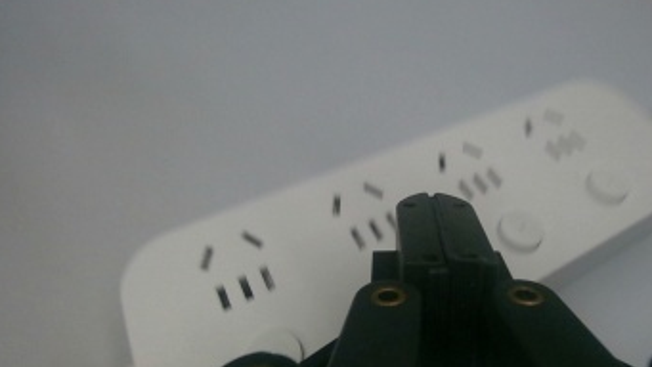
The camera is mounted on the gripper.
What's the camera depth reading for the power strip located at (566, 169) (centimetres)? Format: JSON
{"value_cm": 15.1}
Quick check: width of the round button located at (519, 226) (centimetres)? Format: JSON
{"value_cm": 1.4}
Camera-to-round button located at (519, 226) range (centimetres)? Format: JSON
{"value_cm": 13.5}
